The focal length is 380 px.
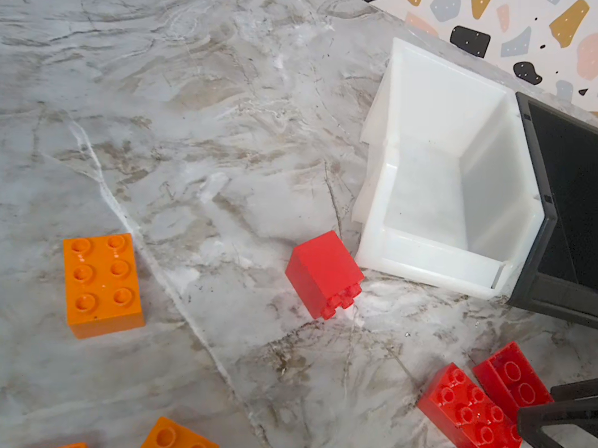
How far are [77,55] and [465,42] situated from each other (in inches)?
18.34

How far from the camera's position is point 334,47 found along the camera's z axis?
0.438 m

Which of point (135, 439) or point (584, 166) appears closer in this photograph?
point (135, 439)

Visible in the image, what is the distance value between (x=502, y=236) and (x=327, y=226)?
13.6 centimetres

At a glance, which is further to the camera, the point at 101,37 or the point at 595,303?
the point at 101,37

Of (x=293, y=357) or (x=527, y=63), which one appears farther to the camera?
(x=527, y=63)

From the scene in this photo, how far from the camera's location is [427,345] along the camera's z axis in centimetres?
25.8

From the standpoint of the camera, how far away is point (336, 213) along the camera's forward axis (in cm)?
30.9

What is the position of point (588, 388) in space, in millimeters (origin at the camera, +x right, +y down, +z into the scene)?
(191, 101, 212)

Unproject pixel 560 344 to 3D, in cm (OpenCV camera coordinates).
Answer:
(22.2, 9.5, 28.1)

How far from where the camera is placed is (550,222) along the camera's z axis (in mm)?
243

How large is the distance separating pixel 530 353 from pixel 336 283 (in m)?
0.175

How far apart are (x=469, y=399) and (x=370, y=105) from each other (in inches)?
11.14

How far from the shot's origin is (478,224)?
31.0 cm

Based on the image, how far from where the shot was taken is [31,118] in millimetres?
299

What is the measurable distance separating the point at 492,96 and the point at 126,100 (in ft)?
0.984

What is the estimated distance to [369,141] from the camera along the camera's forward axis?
1.158ft

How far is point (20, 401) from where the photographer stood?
0.204 metres

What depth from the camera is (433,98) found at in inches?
13.48

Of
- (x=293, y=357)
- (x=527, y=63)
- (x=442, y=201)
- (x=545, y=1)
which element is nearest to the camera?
(x=293, y=357)

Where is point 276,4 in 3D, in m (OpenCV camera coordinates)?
(-0.018, -0.222, 0.456)

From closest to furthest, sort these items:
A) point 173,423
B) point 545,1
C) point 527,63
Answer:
point 173,423, point 545,1, point 527,63

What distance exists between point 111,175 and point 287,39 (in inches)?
9.05
